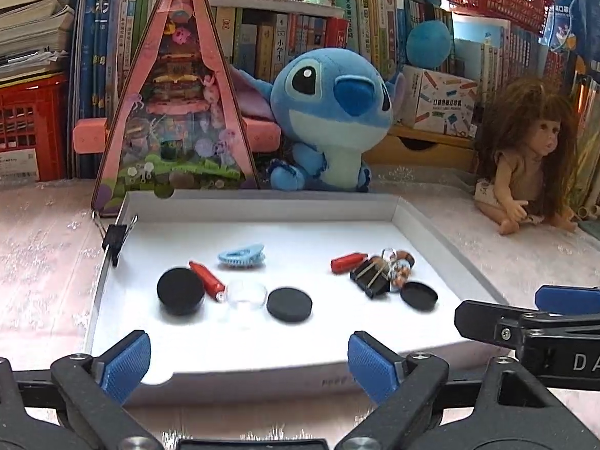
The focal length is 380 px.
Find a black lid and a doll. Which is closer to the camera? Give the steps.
Black lid: pixel (181, 292), depth ≈ 25.6 cm
Doll: pixel (528, 127), depth ≈ 42.5 cm
Comparison: 25.6 < 42.5
Answer: black lid
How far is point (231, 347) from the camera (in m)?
0.240
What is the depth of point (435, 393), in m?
0.077
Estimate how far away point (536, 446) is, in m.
0.048
